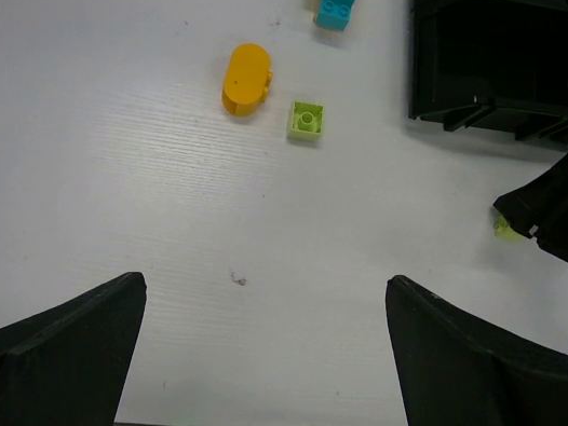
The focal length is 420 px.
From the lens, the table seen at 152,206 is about 400 millimetres away.
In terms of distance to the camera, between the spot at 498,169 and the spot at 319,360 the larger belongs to the spot at 498,169.
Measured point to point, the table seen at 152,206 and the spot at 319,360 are 219 millimetres apart.
